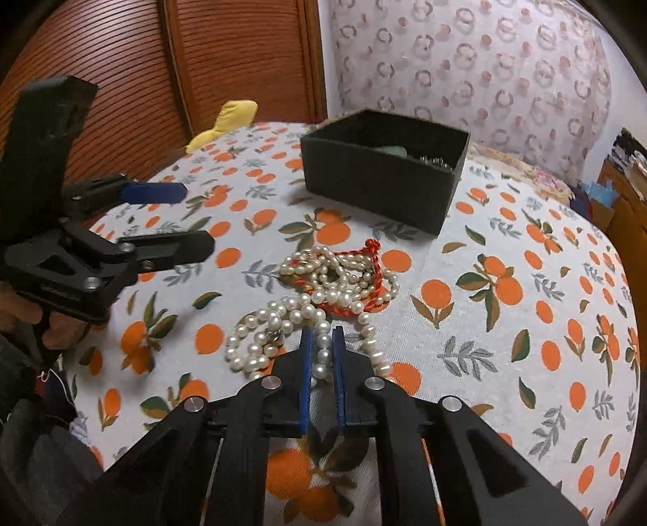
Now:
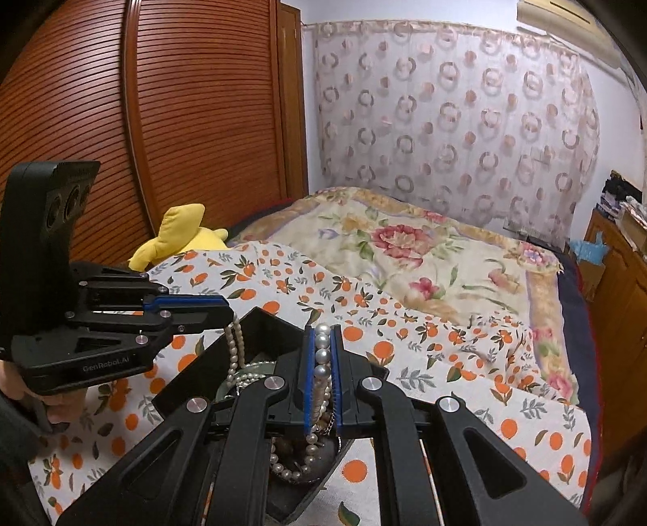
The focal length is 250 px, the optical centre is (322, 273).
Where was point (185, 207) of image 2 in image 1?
[242, 102]
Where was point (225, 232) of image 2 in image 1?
hidden
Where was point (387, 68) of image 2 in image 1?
[404, 9]
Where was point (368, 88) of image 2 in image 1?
[386, 27]
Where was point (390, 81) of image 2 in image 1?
[407, 21]
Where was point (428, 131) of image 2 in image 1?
[446, 68]
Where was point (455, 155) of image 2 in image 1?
[471, 91]
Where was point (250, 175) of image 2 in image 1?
[283, 94]
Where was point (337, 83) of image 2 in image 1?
[354, 21]
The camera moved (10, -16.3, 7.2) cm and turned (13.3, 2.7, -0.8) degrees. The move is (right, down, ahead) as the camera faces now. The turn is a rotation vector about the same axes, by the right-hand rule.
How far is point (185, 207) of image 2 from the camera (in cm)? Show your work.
In image 1: (242, 102)
Lens distortion: too large to triangulate
Depth by eye ≈ 52.2 cm
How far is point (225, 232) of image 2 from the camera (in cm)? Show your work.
In image 1: hidden, so can't triangulate
Depth by eye ≈ 81.5 cm
